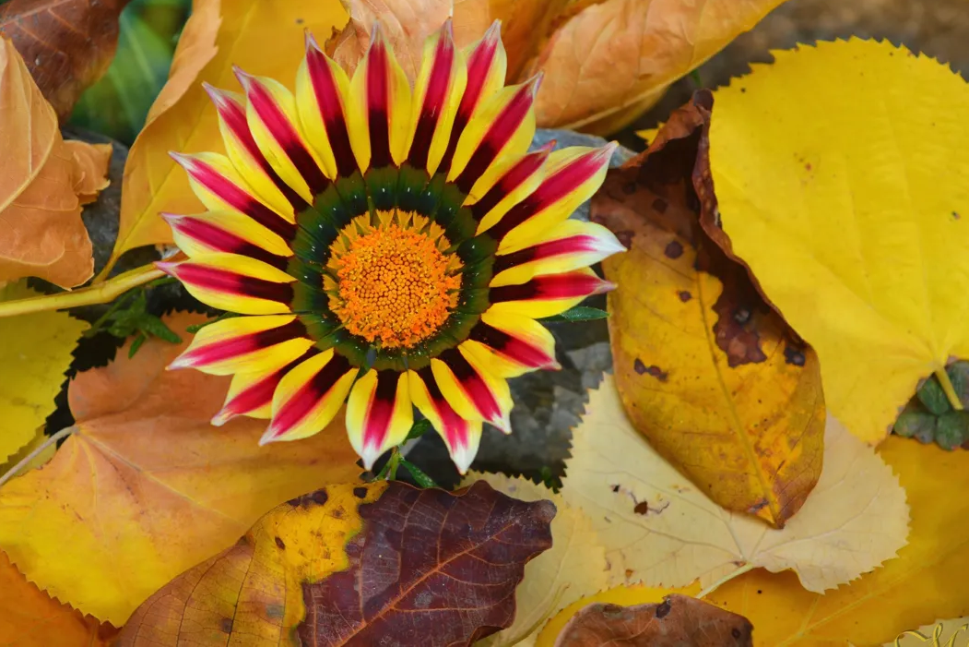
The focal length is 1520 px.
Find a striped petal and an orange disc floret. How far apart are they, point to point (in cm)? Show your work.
Striped petal: at (436, 99), depth ≈ 23.2 cm
Orange disc floret: at (394, 283), depth ≈ 24.1 cm
Gap in the image plane ≈ 2.9 cm
Depth gap = 24.1 − 23.2 = 0.9 cm
Straight-line distance = √(gap in the image plane² + depth gap²) = √(2.9² + 0.9²) = 3.0 cm
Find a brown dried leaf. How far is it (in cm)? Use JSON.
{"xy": [32, 29], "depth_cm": 26.7}
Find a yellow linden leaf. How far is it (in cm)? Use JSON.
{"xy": [250, 35], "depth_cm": 26.9}
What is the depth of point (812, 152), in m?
0.280
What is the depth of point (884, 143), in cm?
27.9
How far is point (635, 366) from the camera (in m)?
0.264
